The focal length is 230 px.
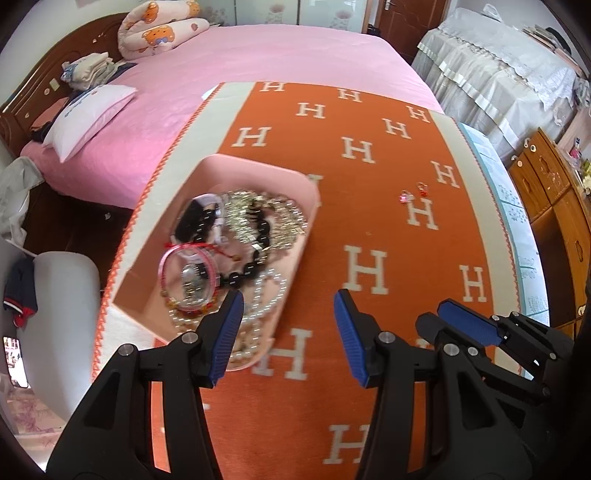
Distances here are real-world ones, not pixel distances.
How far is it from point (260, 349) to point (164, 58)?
1.537 m

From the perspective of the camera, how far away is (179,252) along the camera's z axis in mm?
188

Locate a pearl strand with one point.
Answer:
[266,295]

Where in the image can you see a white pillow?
[90, 118]

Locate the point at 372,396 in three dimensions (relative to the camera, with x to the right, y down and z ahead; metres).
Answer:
(0.073, 0.145, 0.155)

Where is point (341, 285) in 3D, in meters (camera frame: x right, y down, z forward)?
(0.048, 0.048, 0.205)

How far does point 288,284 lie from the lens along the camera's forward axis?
0.196 meters

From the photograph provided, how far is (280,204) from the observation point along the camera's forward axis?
0.231 metres

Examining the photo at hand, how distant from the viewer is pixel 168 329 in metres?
0.173

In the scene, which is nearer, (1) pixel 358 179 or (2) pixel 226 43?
(1) pixel 358 179

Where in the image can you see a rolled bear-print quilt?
[162, 27]

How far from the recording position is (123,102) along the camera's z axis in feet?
1.886

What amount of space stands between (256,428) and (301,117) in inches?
15.67

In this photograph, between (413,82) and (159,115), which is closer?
(159,115)

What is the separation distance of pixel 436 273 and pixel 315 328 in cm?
14.7

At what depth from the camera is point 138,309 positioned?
17.0 centimetres

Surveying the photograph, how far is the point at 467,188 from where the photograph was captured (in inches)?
10.90

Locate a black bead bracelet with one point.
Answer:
(255, 254)

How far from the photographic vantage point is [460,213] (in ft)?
0.826

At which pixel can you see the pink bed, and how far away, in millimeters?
(229, 77), 666 millimeters

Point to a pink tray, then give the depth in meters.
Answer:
[225,173], 0.230 meters

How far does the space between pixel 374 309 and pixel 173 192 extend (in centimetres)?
25.7

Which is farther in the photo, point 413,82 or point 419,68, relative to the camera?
point 419,68
